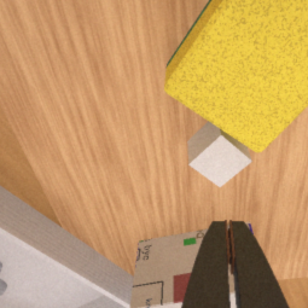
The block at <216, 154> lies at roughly 15.1 centimeters from the camera.
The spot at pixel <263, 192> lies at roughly 19.4 centimeters from the camera.
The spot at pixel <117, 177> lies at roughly 19.6 centimeters from the camera.
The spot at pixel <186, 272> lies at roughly 19.1 centimeters from the camera.
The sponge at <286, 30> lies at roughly 10.8 centimeters from the camera.
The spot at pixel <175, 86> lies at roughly 12.4 centimeters from the camera.
